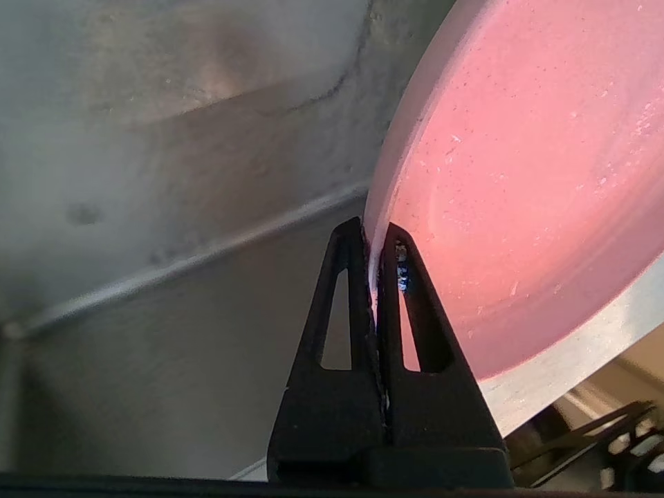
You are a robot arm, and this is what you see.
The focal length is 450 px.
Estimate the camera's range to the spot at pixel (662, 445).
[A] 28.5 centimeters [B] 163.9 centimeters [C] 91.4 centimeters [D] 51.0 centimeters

D

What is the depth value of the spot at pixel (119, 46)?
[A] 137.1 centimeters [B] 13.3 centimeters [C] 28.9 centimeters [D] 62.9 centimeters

C

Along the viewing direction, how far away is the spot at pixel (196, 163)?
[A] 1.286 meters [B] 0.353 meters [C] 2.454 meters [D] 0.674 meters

B

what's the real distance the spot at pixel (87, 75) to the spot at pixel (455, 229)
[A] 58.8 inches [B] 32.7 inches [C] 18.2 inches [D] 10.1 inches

D

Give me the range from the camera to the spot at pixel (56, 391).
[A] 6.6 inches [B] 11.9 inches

B

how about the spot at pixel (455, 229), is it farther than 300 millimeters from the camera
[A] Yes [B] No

B

